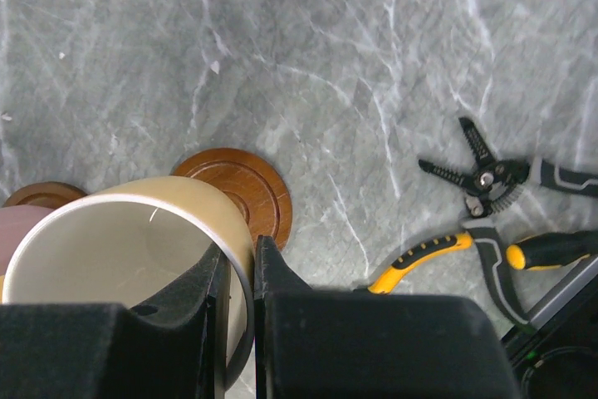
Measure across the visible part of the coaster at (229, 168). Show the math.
Real size ~ 9.4 cm
Edge pixels: (200, 152), (291, 227)
Apparent size = sqrt((291 - 200)**2 + (227 - 152)**2) = 118 px
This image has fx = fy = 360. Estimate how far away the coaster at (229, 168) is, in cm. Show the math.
Distance = focal length * real size / apparent size = 360 * 9.4 / 118 = 28.7 cm
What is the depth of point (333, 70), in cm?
27.7
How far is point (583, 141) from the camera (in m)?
0.262
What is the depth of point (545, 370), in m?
0.268
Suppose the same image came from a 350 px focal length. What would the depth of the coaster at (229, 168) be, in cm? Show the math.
Distance = focal length * real size / apparent size = 350 * 9.4 / 118 = 27.9 cm
